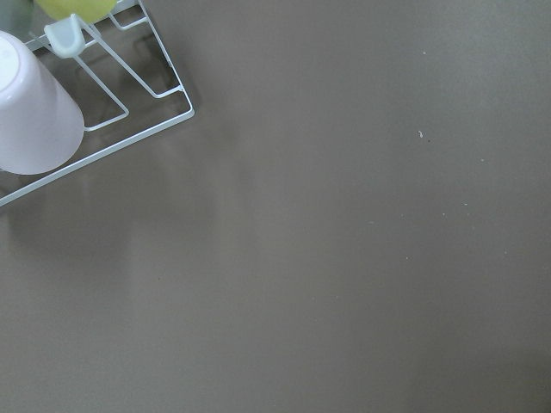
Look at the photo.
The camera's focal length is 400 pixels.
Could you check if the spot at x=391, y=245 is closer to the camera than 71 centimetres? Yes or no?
yes
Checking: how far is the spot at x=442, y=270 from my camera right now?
Roughly 40 centimetres.
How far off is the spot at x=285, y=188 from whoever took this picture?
Around 40 centimetres.
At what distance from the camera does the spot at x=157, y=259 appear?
Depth: 39 centimetres.
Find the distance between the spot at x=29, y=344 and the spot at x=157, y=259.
It comes to 14 centimetres.
